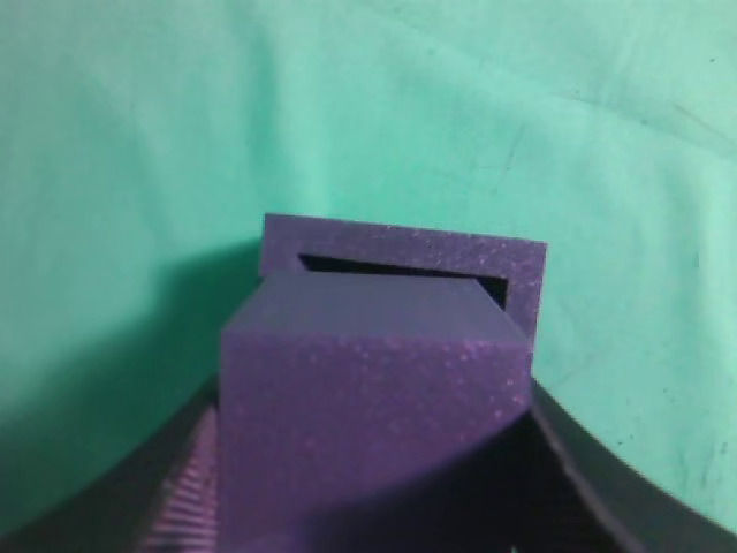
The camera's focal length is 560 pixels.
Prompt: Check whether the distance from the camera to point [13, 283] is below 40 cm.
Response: yep

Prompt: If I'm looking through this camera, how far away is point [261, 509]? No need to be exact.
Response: 11 cm

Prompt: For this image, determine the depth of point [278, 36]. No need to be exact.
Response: 25 cm

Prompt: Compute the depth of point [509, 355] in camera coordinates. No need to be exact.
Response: 10 cm

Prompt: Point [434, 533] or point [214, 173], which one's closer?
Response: point [434, 533]

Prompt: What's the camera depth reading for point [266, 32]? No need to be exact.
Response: 25 cm

